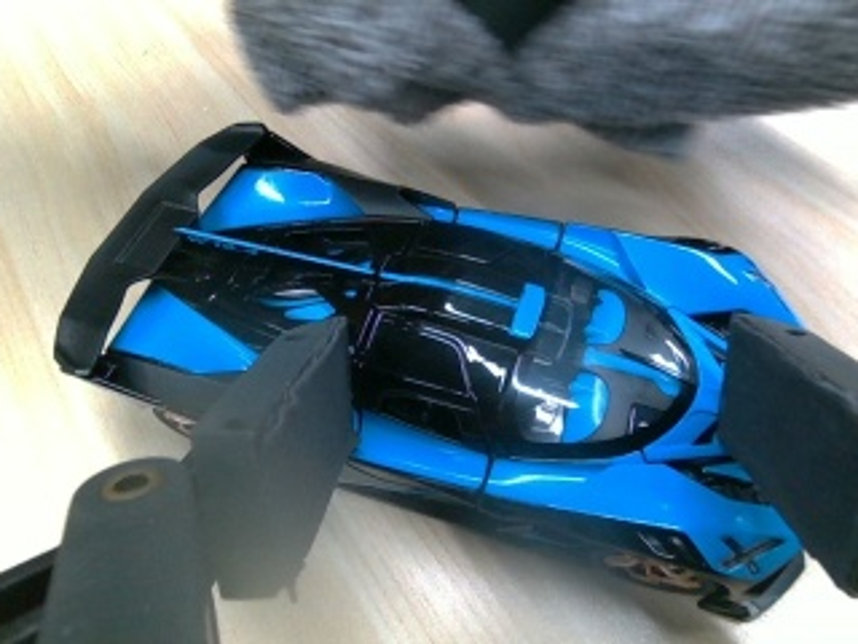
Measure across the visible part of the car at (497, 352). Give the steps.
True span ≈ 12.6 cm
Opposite edges: (118, 223), (715, 427)
Apparent span = √((715 − 118)² + (427 − 223)²) = 631 px
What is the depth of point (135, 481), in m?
0.06
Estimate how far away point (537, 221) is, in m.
0.13
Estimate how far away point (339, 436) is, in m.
0.09
